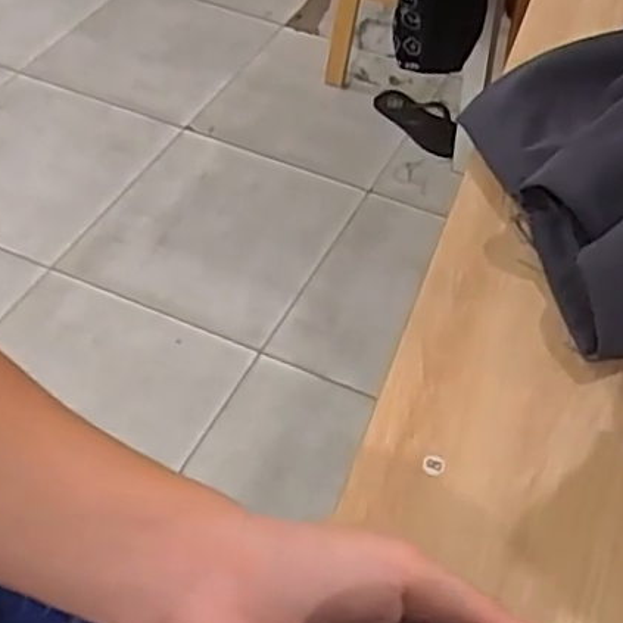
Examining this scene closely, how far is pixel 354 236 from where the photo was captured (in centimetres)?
159.3

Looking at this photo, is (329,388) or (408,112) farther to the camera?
(408,112)

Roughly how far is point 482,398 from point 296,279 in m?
1.048

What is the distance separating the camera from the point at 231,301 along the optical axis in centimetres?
149.3

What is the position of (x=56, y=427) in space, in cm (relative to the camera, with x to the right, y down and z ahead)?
(-9.7, 4.4, 36.3)

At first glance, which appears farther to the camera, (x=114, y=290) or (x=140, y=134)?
(x=140, y=134)

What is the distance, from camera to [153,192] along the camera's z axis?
1.650 metres

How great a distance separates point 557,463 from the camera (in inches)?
17.95

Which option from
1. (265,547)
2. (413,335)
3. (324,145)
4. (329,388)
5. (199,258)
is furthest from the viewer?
(324,145)

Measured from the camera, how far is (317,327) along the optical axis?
1.463 m

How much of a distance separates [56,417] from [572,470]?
25.1cm

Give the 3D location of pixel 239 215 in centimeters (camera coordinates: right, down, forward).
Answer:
(-12.6, -17.6, 160.9)

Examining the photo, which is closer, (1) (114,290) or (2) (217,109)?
(1) (114,290)

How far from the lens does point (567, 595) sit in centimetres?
41.3

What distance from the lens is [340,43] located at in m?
1.820

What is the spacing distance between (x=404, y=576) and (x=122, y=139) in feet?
5.072

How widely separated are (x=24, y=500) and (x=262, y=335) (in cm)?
109.9

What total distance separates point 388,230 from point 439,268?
3.511 feet

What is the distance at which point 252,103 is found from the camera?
1758mm

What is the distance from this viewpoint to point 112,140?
175.0 centimetres

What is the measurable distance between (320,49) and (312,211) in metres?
0.511

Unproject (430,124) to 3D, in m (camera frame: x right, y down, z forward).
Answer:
(0.240, -0.377, 1.741)

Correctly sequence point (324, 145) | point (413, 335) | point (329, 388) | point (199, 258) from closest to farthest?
point (413, 335) < point (329, 388) < point (199, 258) < point (324, 145)
